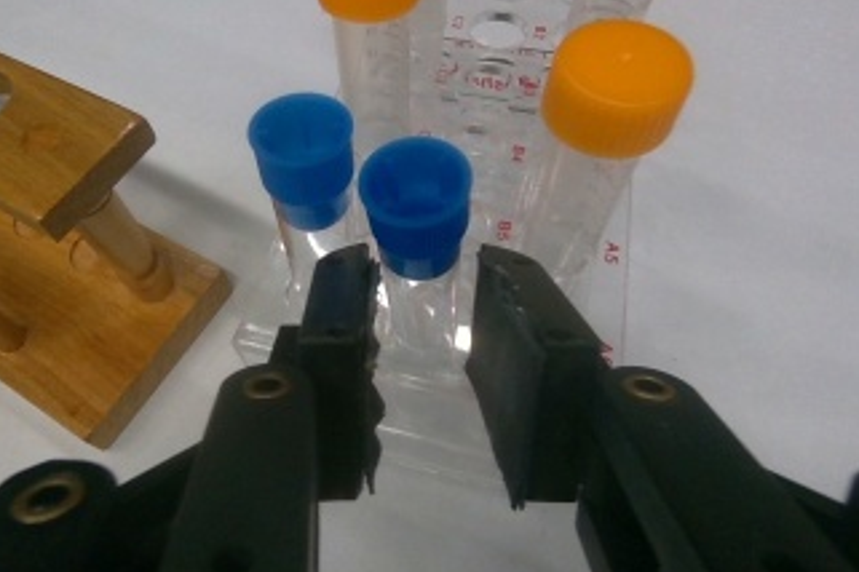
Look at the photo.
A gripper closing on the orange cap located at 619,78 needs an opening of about 2 centimeters.
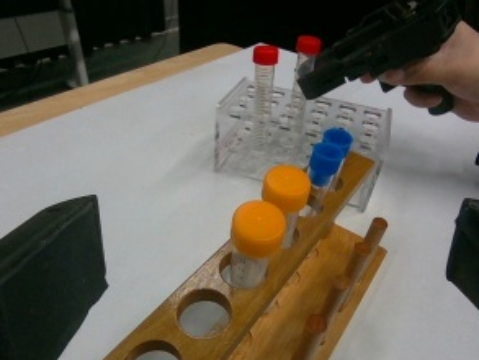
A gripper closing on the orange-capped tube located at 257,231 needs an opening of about 2 centimeters.
